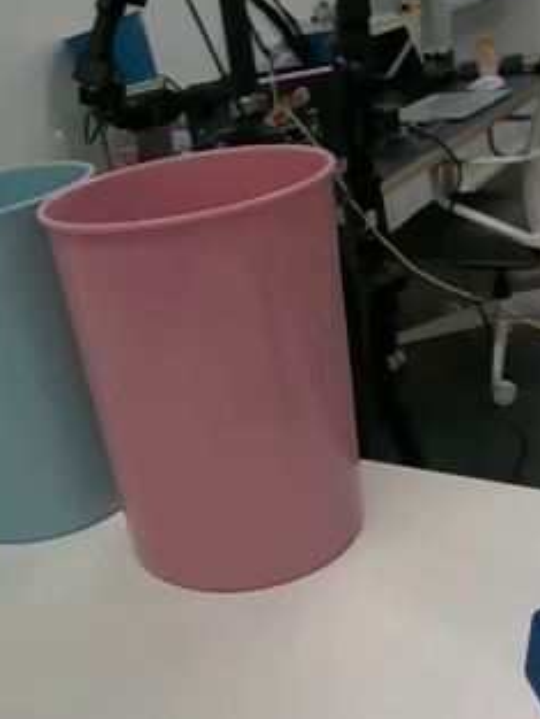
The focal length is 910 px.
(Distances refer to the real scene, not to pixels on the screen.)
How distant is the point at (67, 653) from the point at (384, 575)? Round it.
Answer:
18 cm
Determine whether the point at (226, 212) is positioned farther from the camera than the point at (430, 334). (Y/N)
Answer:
N
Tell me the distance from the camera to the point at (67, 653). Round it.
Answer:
48 cm
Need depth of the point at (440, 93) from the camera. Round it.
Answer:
281 cm
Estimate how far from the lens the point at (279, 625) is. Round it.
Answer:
48 cm
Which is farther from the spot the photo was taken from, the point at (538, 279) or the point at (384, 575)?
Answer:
the point at (538, 279)
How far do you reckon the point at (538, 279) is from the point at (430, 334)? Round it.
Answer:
42 cm
